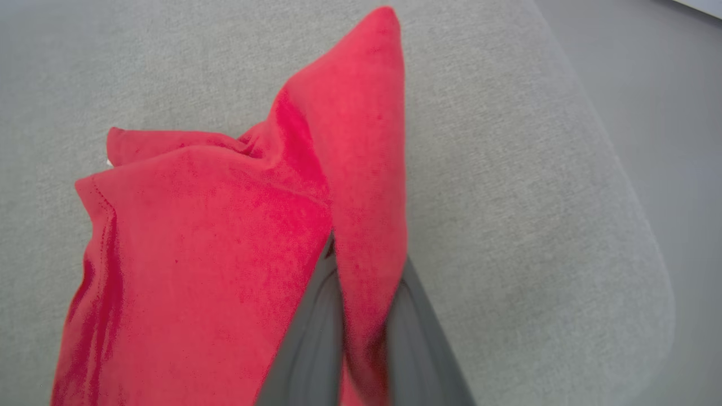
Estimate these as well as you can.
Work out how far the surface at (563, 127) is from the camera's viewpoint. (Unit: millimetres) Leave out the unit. 187
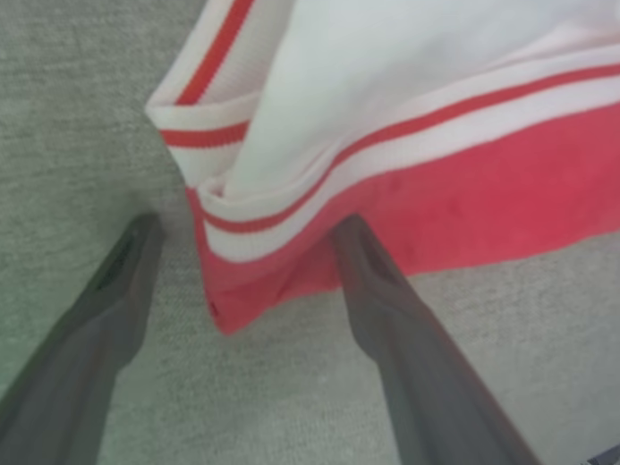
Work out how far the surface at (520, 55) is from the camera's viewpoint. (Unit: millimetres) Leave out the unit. 102
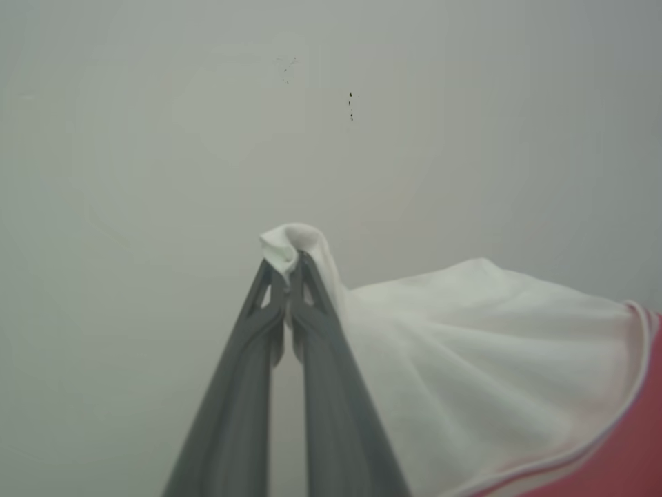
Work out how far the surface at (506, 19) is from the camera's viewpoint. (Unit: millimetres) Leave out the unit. 524
